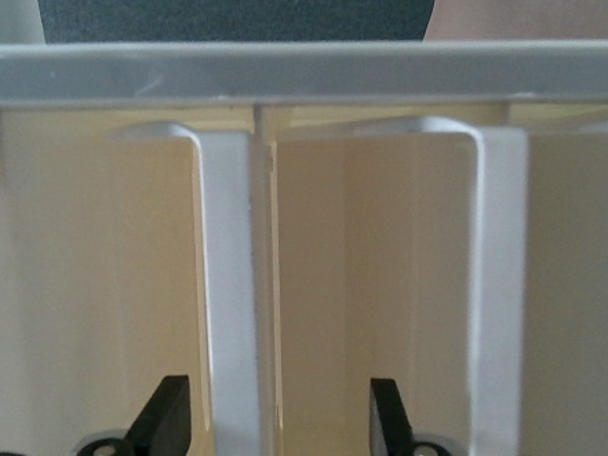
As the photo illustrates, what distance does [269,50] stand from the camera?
0.380 feet

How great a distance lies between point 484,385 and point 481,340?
12mm

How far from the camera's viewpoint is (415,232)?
7.82 inches

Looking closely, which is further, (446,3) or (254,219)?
(446,3)

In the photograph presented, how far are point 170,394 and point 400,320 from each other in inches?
4.77

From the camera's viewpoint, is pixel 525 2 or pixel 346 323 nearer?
pixel 525 2

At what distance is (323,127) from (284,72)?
0.03m

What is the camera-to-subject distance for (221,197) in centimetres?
12.6

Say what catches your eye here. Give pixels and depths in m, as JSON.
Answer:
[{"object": "white drawer handle", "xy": [230, 339], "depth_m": 0.130}]

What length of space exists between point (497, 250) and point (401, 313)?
4.42 inches

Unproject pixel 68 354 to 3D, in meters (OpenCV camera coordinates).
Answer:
(-0.076, 0.041, 0.173)

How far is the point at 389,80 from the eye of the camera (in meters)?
0.12

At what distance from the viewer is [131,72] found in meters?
0.12

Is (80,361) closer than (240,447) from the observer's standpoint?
No

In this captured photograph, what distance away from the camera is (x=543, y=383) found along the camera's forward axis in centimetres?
22.2

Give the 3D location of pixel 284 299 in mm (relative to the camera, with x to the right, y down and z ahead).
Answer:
(-16, 58, 434)

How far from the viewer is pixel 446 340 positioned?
0.519ft

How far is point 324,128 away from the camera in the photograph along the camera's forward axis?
5.81 inches
